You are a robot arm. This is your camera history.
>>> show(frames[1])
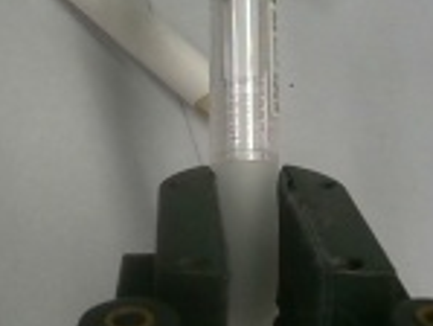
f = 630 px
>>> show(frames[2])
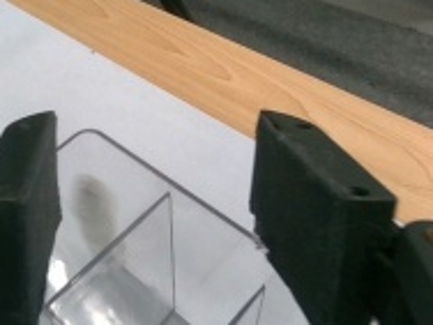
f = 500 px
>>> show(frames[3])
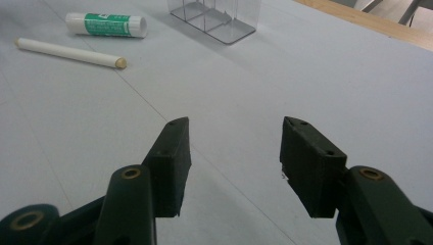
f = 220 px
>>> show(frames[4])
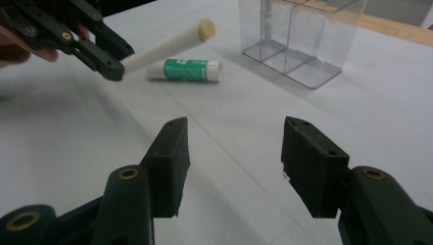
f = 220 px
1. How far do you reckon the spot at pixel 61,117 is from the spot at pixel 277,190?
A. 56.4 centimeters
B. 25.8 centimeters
B
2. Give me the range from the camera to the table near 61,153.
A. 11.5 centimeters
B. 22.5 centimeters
B
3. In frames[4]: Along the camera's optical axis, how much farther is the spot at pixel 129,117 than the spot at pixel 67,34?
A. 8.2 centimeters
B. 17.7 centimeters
A
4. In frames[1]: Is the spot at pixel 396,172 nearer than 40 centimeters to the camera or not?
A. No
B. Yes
B
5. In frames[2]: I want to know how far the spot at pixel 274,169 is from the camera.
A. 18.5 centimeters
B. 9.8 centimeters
B
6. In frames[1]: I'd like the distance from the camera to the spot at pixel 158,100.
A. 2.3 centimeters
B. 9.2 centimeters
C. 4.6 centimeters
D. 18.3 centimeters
D
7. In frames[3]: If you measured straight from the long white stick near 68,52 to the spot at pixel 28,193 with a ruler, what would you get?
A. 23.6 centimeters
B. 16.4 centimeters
B
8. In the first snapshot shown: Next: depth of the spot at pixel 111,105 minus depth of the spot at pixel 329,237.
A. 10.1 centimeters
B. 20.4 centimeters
A
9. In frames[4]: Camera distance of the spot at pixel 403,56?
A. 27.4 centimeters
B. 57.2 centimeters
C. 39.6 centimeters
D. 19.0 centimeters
A
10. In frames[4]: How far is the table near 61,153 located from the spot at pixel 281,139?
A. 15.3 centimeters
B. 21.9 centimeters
B
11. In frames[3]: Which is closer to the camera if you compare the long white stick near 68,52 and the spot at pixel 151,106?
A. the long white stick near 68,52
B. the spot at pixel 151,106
B
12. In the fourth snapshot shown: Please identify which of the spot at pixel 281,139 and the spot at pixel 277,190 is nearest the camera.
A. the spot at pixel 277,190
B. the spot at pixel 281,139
A
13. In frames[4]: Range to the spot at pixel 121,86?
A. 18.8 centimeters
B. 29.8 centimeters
B
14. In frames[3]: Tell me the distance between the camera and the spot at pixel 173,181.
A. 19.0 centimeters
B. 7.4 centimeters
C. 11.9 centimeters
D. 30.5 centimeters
B
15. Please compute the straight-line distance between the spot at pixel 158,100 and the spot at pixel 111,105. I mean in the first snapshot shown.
1.3 centimeters
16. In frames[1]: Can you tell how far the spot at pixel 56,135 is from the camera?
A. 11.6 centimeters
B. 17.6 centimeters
B
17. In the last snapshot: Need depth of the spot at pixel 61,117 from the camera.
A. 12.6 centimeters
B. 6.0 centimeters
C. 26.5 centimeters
C
